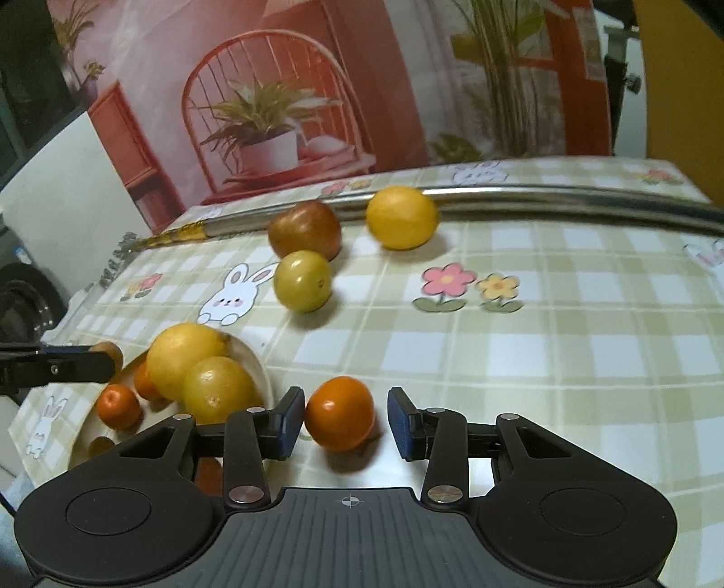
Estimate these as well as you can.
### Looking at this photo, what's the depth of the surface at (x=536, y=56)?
It's 389 mm away.

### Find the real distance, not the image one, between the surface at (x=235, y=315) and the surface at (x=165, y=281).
Best guess: 195 mm.

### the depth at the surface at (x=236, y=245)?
That's 418 mm.

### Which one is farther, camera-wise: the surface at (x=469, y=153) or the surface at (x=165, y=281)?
The surface at (x=469, y=153), I'd say.

